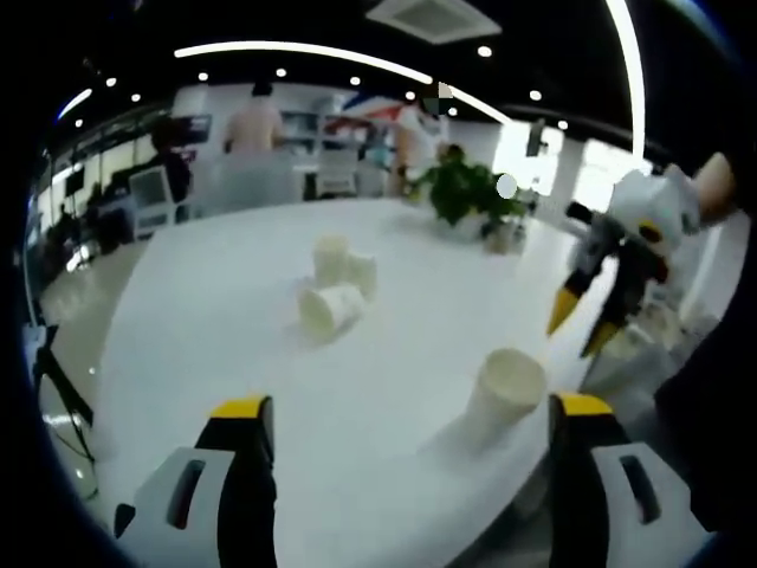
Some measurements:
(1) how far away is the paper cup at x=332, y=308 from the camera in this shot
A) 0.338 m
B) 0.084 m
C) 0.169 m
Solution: A
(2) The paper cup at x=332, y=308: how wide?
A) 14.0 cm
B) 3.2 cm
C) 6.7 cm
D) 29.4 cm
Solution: C
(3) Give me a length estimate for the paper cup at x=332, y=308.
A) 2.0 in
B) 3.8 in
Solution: B
